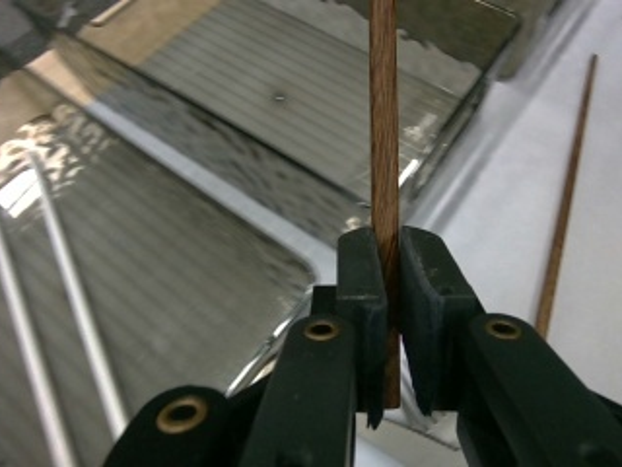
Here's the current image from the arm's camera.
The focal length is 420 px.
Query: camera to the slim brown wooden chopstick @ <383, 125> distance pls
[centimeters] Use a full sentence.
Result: Judging by eye, the slim brown wooden chopstick @ <383, 125> is 9.0 cm from the camera.
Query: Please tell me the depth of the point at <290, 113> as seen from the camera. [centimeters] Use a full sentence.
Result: Seen from the camera, the point at <290, 113> lies at a depth of 30.3 cm.
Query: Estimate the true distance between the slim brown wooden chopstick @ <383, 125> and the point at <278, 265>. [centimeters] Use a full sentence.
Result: A straight line from the slim brown wooden chopstick @ <383, 125> to the point at <278, 265> would be 17.3 cm long.
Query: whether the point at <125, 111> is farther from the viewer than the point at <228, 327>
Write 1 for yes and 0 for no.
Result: 1
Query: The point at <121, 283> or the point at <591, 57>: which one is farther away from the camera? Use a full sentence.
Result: When the point at <121, 283> and the point at <591, 57> are compared by camera distance, the farther is the point at <591, 57>.
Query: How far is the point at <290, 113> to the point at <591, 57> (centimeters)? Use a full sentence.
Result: The estimated distance from the point at <591, 57> to the point at <290, 113> is 24.0 cm.
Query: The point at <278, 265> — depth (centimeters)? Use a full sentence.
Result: The point at <278, 265> has a depth from the camera of 25.4 cm.
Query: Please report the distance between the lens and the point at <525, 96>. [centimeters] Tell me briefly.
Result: The point at <525, 96> is at a depth of 29.6 cm.
